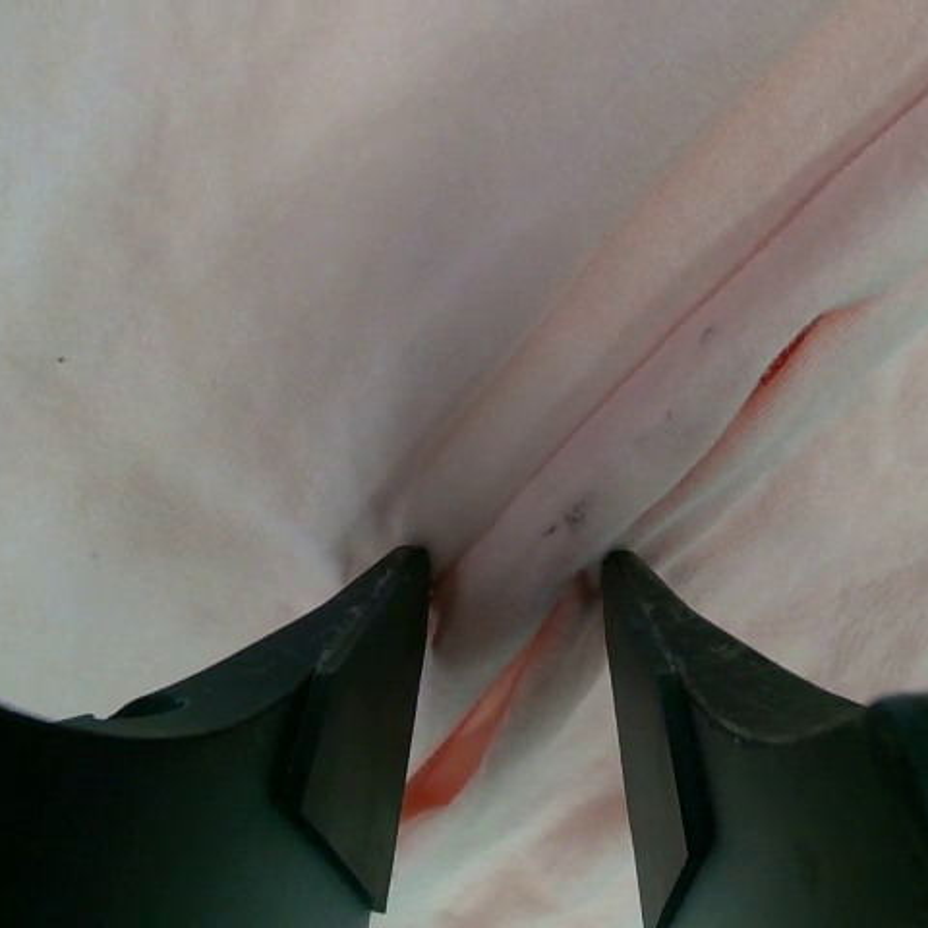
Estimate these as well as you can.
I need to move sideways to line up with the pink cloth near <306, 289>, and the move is three centimetres to the left.
